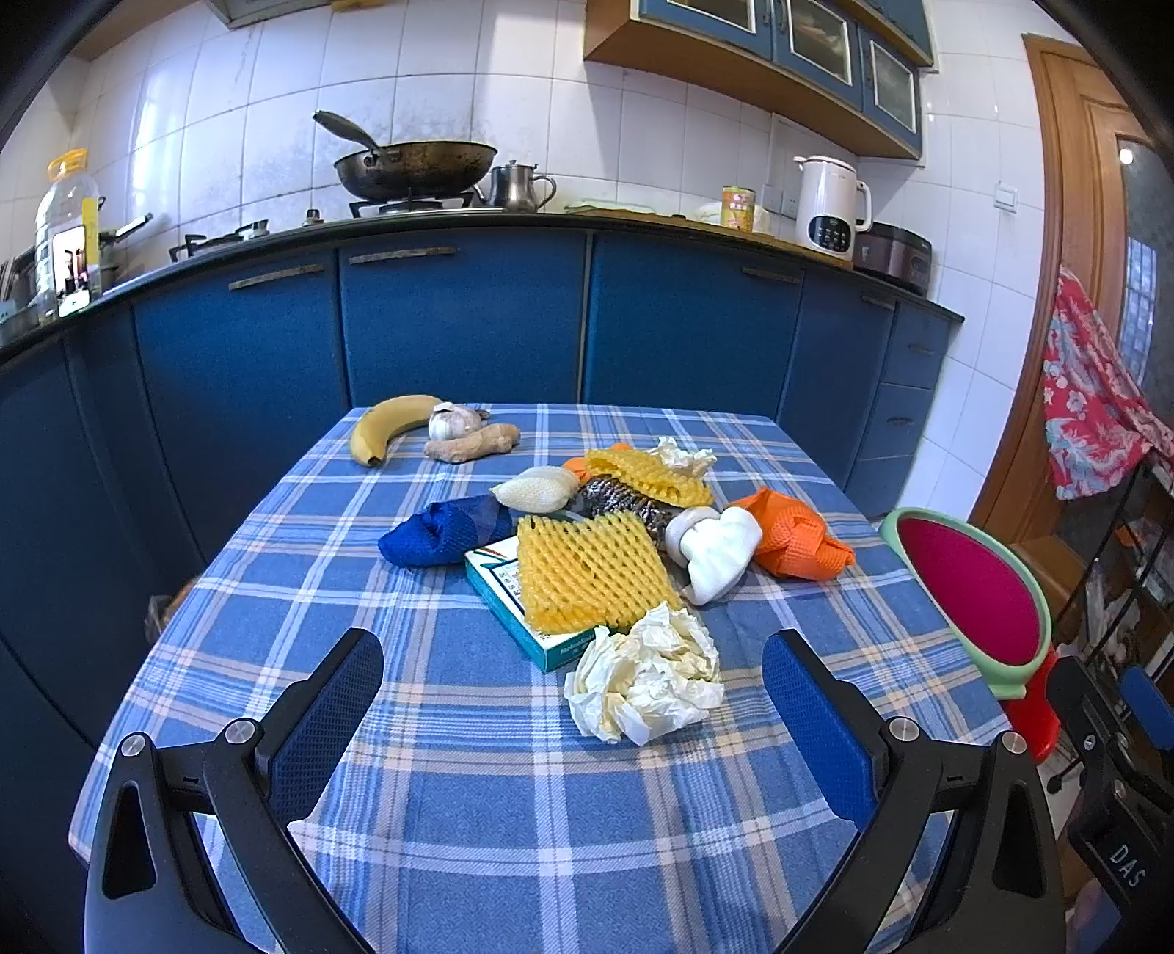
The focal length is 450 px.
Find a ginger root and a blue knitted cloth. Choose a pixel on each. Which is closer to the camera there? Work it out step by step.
Ginger root: at (495, 439), depth: about 41.9 cm
Blue knitted cloth: at (434, 538), depth: about 26.7 cm
Comparison: 26.7 < 41.9
Closer: blue knitted cloth
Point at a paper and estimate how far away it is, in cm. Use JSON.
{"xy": [642, 684], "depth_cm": 18.1}
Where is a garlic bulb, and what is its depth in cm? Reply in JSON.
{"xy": [450, 419], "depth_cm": 42.5}
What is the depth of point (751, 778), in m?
0.169
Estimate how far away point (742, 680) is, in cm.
21.9
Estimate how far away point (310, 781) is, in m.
0.063
